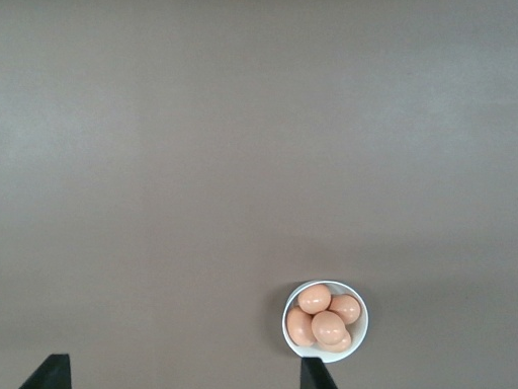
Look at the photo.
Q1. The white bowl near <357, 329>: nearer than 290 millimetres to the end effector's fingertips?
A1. No.

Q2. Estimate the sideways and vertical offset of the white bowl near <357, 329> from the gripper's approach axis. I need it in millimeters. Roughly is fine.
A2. 213 millimetres to the right; 133 millimetres down.

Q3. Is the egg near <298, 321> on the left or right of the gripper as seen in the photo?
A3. Right.

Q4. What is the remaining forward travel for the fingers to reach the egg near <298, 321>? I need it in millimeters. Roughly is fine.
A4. 365 millimetres.

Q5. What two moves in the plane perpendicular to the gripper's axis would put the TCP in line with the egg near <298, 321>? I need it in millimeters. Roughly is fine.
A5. 131 millimetres to the right; 120 millimetres down.

